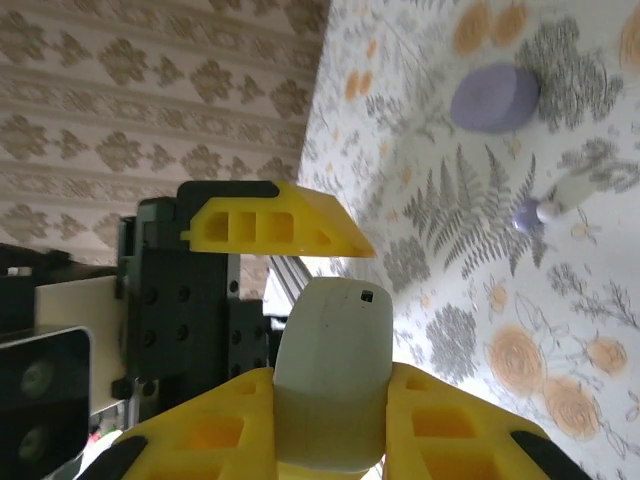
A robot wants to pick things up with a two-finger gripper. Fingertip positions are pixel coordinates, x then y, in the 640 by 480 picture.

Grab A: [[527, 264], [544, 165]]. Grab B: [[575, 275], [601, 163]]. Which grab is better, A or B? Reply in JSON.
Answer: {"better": "A", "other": "misses"}

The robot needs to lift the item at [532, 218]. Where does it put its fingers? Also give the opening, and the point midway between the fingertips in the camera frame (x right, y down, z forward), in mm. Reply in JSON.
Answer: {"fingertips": [[534, 182], [546, 244]], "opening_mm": 40, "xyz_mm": [132, -16, 236]}

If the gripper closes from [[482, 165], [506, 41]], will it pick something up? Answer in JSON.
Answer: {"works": true}

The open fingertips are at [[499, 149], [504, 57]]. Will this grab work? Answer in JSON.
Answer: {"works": true}

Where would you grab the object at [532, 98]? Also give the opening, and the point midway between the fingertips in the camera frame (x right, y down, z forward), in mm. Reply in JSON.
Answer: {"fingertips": [[495, 150], [507, 57]], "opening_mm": 63, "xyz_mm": [123, -93, 266]}

